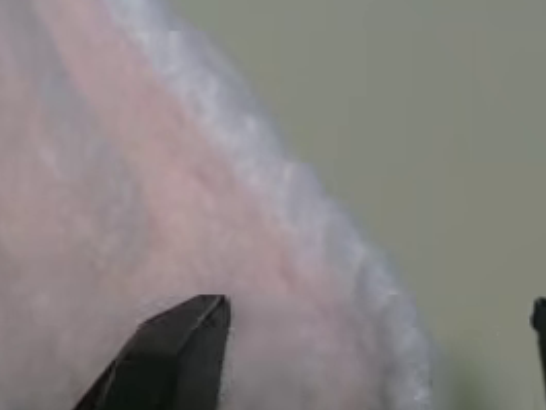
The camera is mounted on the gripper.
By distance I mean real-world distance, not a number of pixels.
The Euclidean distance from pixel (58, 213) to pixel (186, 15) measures 0.050 m.
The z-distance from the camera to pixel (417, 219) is 0.175 m.
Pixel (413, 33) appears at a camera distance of 0.198 m.
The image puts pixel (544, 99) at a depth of 0.214 m.
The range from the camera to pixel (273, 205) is 0.145 m.
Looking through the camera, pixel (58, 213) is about 0.143 m away.
